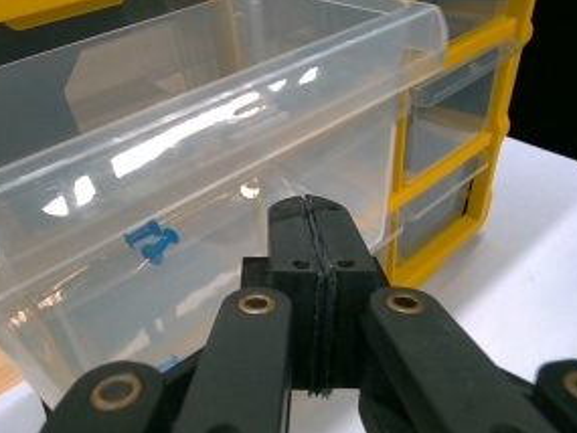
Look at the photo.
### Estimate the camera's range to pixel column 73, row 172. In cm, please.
6.3

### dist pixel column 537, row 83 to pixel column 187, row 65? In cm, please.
109.3

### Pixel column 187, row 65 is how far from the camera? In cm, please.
14.6

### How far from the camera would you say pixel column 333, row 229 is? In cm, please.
10.3

